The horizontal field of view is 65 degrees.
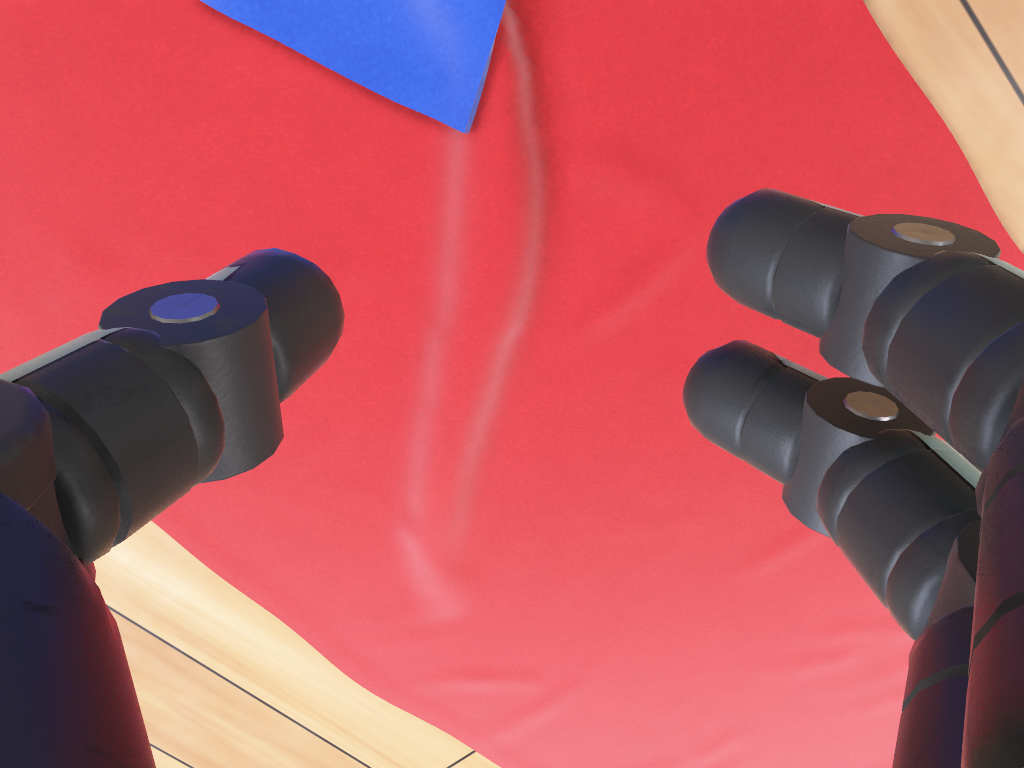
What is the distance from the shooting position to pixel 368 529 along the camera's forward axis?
510mm

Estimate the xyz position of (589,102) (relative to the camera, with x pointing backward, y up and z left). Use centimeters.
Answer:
(-38.3, 13.4, -3.7)

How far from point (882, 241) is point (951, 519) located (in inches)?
1.60

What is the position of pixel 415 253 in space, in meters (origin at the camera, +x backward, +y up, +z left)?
(-0.420, 0.068, 0.050)

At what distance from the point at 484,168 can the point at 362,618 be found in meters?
0.324

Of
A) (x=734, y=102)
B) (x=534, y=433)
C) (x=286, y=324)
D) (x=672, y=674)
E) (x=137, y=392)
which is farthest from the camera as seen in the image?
(x=672, y=674)

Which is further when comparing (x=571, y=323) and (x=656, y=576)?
(x=656, y=576)

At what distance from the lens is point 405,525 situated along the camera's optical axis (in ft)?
1.652

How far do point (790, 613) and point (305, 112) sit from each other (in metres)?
0.437

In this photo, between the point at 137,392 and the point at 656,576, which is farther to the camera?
the point at 656,576

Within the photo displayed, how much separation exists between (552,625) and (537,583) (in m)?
0.040

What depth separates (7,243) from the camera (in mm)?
417

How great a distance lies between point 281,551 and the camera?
1.703ft

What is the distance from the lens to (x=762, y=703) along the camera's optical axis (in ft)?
1.940

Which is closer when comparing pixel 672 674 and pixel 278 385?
pixel 278 385

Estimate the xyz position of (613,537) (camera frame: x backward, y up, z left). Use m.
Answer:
(-0.514, -0.098, -0.065)

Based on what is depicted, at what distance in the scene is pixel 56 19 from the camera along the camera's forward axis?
365mm

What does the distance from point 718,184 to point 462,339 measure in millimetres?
152

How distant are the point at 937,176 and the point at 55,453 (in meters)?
0.420

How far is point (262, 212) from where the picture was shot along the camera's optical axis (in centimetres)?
40.9

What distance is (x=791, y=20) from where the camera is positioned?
14.41 inches

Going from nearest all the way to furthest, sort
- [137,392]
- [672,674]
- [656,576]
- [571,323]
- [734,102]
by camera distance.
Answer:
[137,392]
[734,102]
[571,323]
[656,576]
[672,674]

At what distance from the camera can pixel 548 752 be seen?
24.33 inches
